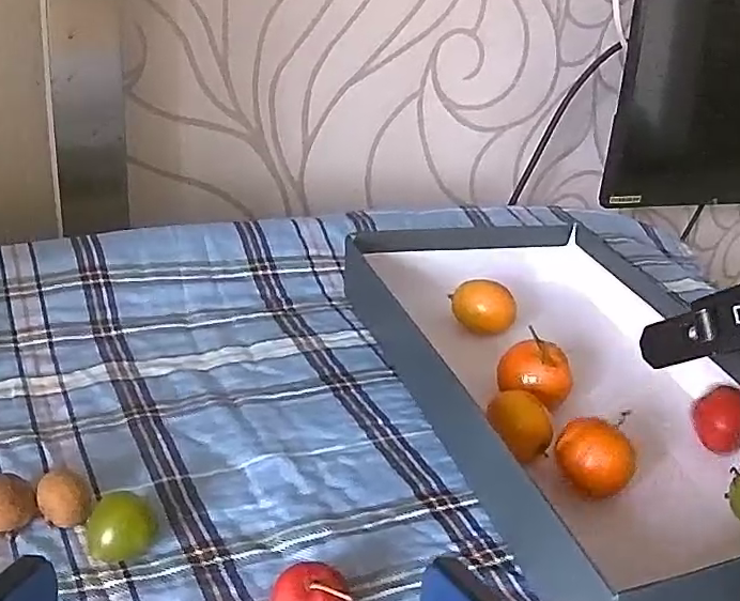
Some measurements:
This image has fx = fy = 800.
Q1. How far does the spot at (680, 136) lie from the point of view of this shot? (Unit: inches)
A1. About 30.1 inches

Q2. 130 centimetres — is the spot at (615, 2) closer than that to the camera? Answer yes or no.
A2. Yes

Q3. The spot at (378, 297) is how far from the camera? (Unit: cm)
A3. About 44.6 centimetres

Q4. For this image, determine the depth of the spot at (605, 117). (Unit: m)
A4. About 0.822 metres

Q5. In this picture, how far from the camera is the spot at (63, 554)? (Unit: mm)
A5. About 290 millimetres

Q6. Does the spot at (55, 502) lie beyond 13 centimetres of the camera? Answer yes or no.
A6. Yes

